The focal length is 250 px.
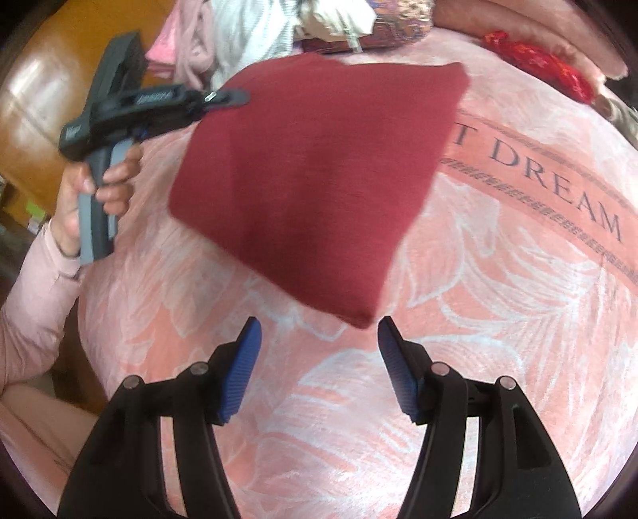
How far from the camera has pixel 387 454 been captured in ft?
0.41

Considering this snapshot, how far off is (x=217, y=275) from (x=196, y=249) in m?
0.05

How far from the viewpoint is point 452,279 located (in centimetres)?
16.3

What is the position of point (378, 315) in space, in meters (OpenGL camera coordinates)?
(0.042, -0.038, -0.171)

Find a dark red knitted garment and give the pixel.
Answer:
[315,175]

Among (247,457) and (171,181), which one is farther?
(171,181)

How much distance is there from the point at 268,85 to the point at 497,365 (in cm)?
30.7

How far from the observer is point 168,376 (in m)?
0.20

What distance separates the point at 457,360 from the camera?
13.8cm

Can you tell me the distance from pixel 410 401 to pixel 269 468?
0.16 metres

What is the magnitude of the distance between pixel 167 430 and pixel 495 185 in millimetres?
406

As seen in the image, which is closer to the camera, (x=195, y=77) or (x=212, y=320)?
(x=212, y=320)

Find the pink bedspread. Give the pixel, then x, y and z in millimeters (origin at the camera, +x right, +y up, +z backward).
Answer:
(478, 319), at (113, -40, -145)

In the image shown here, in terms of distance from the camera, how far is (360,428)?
0.451ft

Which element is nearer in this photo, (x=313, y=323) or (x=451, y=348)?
(x=451, y=348)

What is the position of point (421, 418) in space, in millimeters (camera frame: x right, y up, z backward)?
(33, -51, -63)

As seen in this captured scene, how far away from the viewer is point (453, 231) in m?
0.18

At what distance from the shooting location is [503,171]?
0.18m

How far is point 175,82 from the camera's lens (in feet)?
1.26
